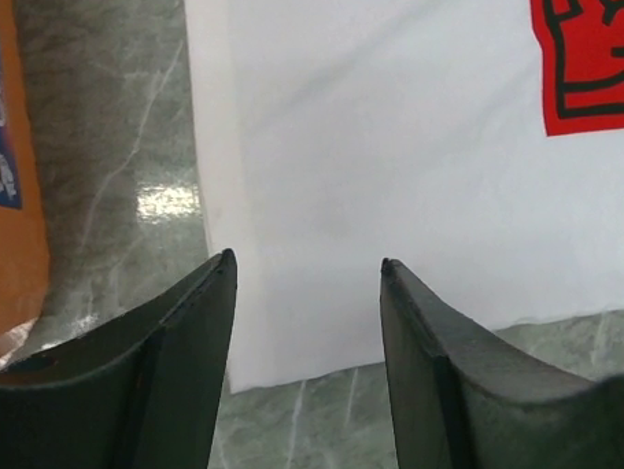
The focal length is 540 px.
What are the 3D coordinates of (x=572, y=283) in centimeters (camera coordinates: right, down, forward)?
(16.5, 3.1, 33.6)

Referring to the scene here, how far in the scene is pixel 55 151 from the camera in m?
0.298

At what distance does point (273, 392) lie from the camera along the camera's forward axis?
31.2cm

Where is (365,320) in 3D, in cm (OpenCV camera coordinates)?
(3.2, 5.0, 31.9)

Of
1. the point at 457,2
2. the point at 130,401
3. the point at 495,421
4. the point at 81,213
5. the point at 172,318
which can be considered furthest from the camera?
the point at 457,2

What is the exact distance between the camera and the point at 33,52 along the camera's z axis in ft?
0.976

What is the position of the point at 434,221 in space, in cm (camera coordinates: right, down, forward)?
(7.4, -0.8, 32.5)

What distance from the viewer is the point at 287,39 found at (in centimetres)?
31.5

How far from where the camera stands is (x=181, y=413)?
101mm

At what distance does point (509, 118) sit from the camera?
33.3cm

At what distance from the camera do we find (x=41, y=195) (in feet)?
0.975

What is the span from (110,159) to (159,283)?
75 millimetres

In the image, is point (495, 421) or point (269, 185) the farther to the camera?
point (269, 185)

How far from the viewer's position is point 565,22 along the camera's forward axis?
1.108 feet

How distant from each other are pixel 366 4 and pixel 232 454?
0.276m

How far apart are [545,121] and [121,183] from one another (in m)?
0.262

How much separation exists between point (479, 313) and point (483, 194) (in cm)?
7.3

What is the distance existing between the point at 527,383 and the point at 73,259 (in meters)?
0.280

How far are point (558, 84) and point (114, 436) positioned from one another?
1.137ft

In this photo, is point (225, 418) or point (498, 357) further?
point (225, 418)

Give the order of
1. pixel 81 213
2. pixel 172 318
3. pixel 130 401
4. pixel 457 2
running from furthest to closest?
pixel 457 2
pixel 81 213
pixel 172 318
pixel 130 401

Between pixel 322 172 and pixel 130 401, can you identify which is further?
pixel 322 172

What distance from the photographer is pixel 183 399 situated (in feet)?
0.335
